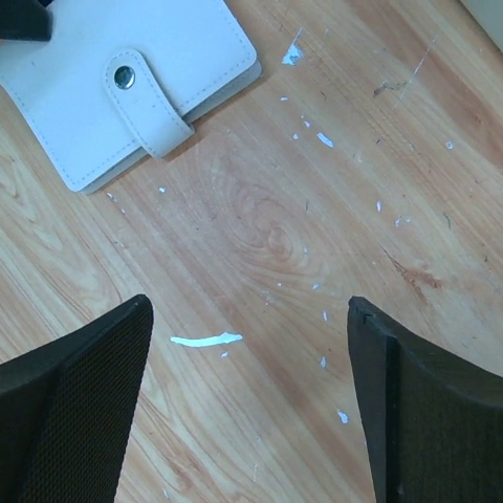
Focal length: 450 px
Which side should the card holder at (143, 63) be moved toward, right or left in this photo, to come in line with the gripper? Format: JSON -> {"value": "right"}
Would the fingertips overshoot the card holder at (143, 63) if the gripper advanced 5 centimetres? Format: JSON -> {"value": false}
